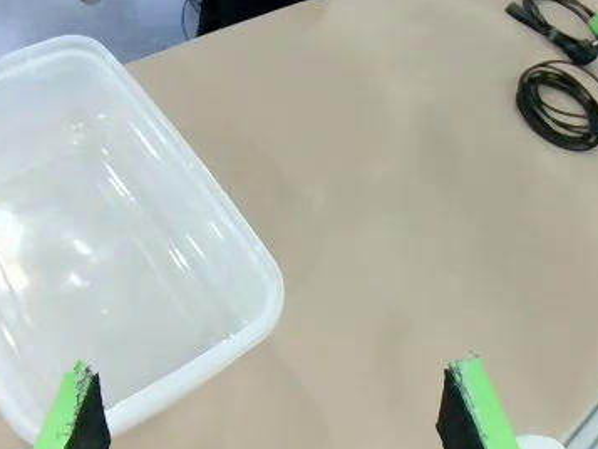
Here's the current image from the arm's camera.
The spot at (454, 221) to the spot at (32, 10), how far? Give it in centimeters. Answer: 190 cm
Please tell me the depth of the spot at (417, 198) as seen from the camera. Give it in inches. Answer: 25 in
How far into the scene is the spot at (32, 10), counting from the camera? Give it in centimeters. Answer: 196 cm
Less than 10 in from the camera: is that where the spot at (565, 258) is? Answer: No
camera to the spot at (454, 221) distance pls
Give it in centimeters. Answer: 62 cm
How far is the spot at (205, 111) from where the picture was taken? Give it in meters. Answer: 0.64 m
